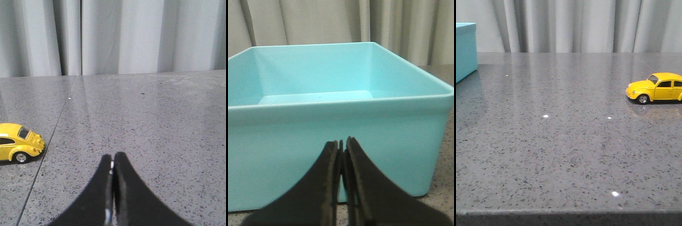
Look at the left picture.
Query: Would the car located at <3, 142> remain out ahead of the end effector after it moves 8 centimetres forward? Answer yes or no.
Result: yes
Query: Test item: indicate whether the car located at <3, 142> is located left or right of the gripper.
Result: left
